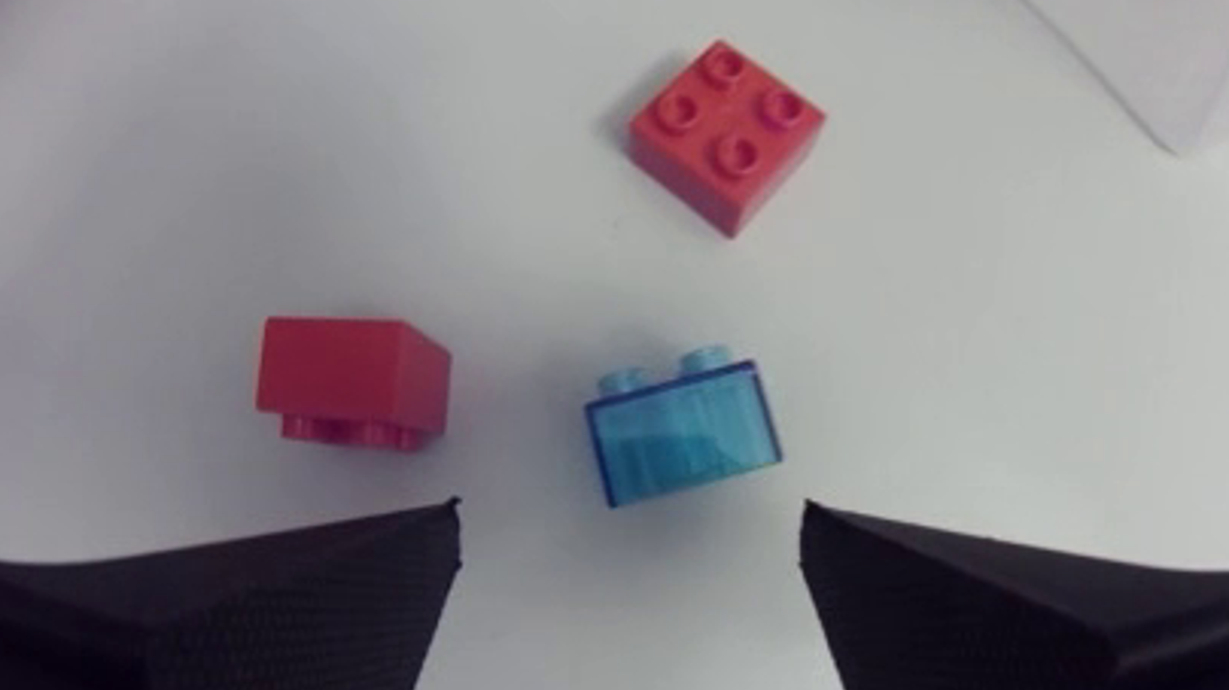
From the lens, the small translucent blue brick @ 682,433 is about one hundred twenty millimetres away.
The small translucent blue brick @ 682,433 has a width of nineteen millimetres.
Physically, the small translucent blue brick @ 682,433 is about thirty-one millimetres in length.
